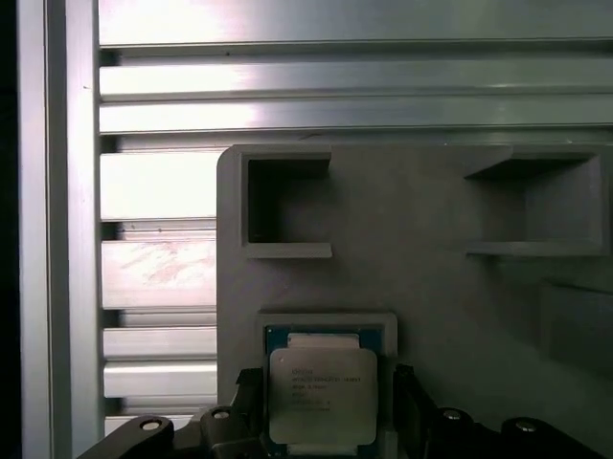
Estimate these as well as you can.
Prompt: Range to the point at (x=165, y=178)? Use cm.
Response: The point at (x=165, y=178) sits 17.2 centimetres from the camera.

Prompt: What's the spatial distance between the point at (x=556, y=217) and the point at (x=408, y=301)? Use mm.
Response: The point at (x=556, y=217) and the point at (x=408, y=301) are 66 millimetres apart.

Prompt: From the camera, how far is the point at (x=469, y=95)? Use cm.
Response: From where the picture was taken, the point at (x=469, y=95) is about 17.4 centimetres away.

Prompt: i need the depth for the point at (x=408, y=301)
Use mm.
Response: The camera sees the point at (x=408, y=301) at a depth of 165 millimetres.

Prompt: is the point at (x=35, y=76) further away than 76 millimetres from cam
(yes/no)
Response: Yes

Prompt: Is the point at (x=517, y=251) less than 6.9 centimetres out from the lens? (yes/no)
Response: No

